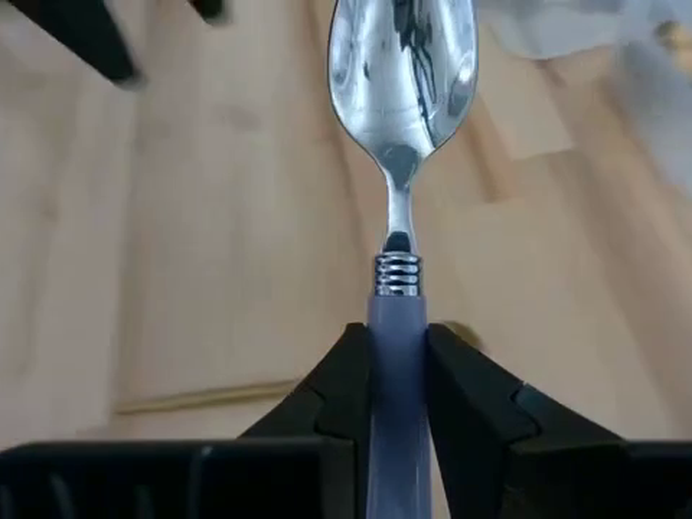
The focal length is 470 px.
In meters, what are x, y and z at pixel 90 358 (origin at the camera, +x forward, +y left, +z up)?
(0.246, 0.133, -0.051)

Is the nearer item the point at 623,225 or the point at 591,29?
the point at 623,225

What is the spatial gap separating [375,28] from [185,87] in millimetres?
275

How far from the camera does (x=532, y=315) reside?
0.226 metres

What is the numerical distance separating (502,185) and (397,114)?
175 mm

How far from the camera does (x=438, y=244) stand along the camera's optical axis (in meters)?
0.252

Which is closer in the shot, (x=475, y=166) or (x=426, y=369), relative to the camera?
(x=426, y=369)

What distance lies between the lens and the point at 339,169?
28.6cm

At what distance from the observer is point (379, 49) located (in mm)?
108

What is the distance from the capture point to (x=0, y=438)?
23.1 centimetres

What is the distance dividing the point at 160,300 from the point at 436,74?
8.00 inches

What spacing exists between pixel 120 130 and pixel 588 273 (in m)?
0.312

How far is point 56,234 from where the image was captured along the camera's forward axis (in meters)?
0.290

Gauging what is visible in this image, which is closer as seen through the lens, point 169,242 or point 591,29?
point 169,242

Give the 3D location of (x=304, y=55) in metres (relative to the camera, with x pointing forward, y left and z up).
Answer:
(0.344, 0.030, 0.149)

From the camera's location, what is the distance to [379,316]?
3.92 inches

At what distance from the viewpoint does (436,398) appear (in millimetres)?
90
